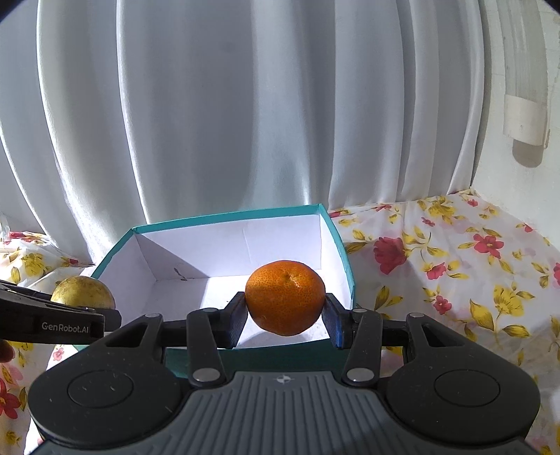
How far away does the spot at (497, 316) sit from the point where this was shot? about 24.5 centimeters
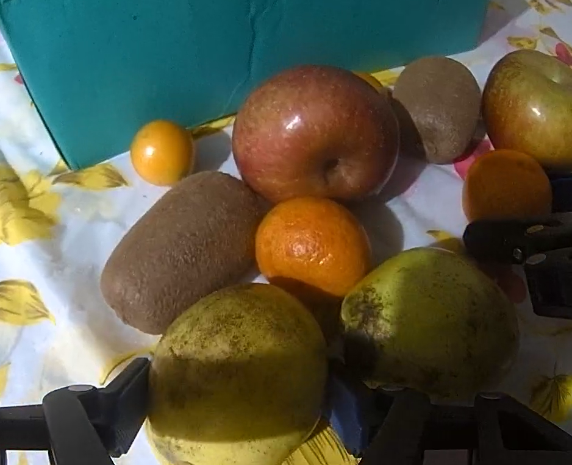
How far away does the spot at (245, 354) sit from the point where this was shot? about 11.1 centimeters
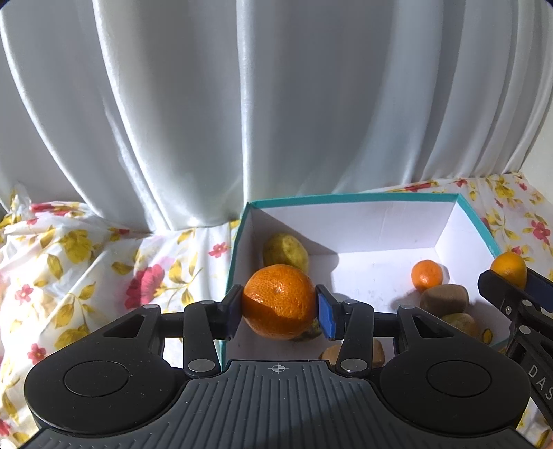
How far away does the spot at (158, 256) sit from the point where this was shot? about 39.7 centimeters
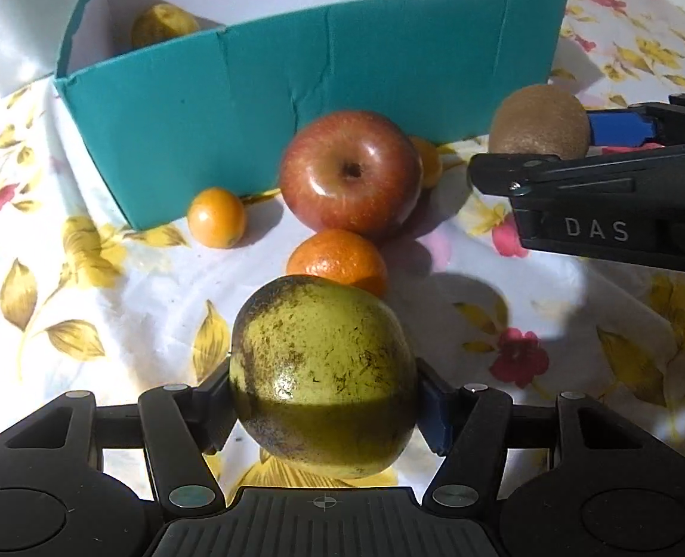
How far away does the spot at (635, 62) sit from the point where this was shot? about 34.5 centimeters
